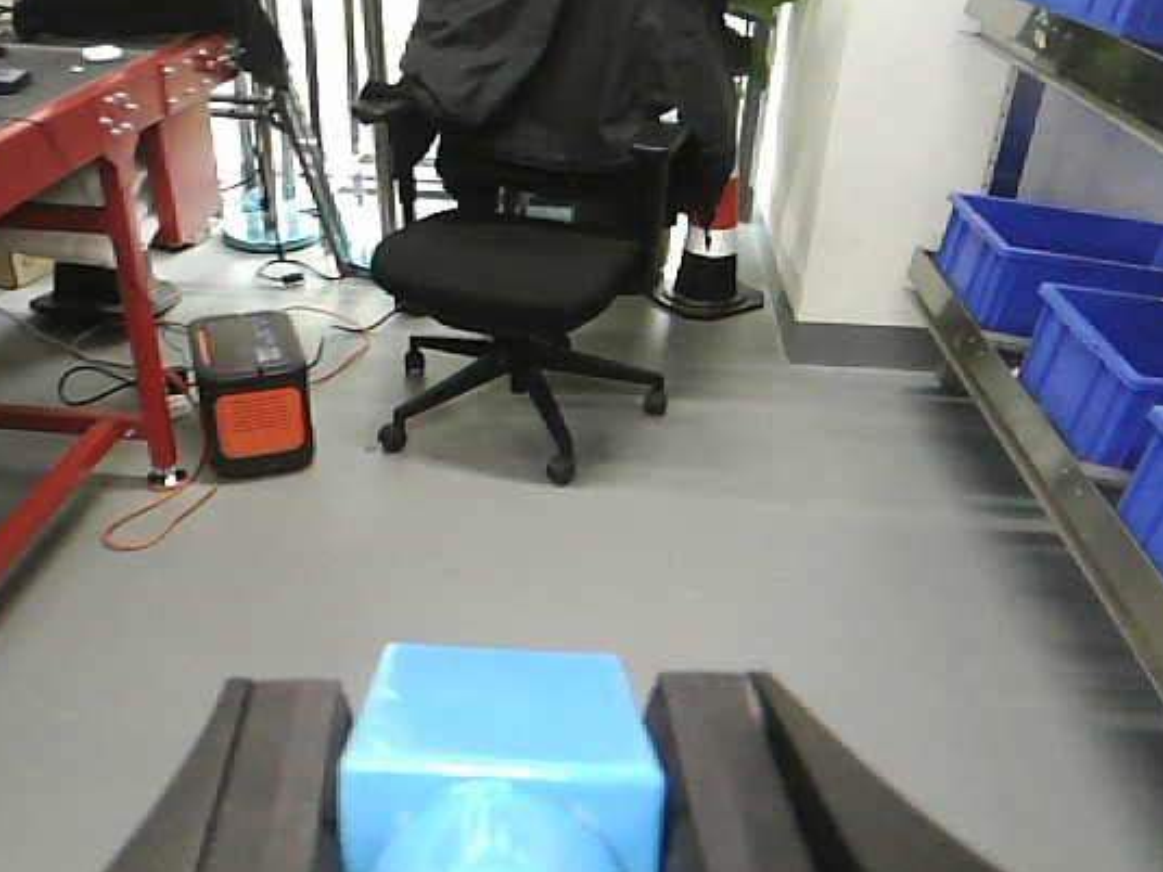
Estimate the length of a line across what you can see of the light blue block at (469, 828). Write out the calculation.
Real size ≈ 2.9 cm
Opposite edges: (341, 822), (662, 837)
Apparent size = sqrt((662 - 341)^2 + (837 - 822)^2) = 321 px
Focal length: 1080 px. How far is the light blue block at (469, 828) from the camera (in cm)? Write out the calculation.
Distance = focal length * real size / apparent size = 1080 * 2.9 / 321 = 9.8 cm
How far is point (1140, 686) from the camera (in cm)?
171.2
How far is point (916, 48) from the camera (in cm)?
223.8
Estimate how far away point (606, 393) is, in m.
2.542
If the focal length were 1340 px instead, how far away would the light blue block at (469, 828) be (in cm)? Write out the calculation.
Distance = focal length * real size / apparent size = 1340 * 2.9 / 321 = 12.1 cm
